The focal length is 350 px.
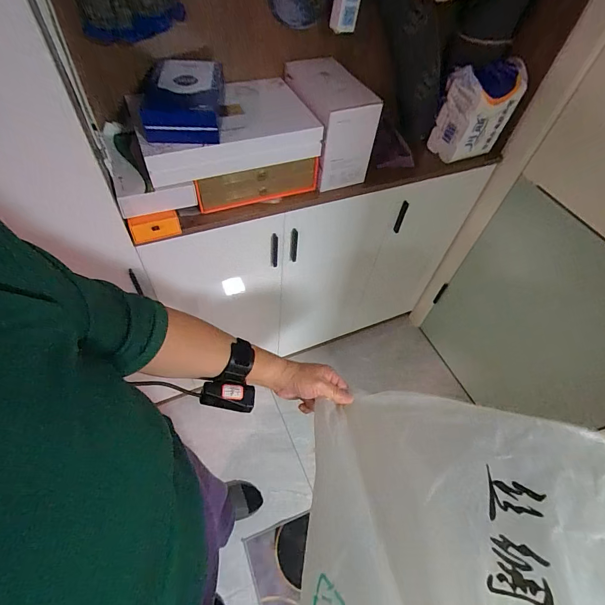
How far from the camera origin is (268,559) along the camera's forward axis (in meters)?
1.130

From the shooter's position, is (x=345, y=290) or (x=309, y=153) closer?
(x=309, y=153)

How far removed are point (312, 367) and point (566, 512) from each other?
1.034 feet

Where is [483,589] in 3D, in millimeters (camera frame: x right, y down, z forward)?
(159, 252, 310)

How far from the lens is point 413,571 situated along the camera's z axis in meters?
0.337

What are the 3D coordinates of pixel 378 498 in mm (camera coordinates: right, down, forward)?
(85, 218, 394)

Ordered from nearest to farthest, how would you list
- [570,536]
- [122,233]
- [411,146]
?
1. [570,536]
2. [122,233]
3. [411,146]

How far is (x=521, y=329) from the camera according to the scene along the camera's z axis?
1371 mm

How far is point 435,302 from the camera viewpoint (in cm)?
151.4

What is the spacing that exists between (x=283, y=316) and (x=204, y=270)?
371 mm

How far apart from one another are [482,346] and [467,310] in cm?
16.3

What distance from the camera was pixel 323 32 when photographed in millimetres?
781

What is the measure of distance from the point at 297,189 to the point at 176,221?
29.4 cm

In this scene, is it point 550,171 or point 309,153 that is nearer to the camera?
point 309,153

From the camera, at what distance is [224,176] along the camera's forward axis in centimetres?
73.4

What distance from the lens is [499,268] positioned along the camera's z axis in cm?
130.7

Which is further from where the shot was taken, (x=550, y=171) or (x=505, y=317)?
(x=505, y=317)

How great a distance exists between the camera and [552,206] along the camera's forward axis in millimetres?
1077

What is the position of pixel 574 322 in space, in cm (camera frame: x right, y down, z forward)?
(95.6, 7.1, 124.4)

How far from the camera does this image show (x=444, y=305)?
151.7 cm

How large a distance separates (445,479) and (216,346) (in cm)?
31.5

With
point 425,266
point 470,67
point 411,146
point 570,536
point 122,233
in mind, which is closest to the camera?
point 570,536

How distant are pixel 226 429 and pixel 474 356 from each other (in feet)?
3.477
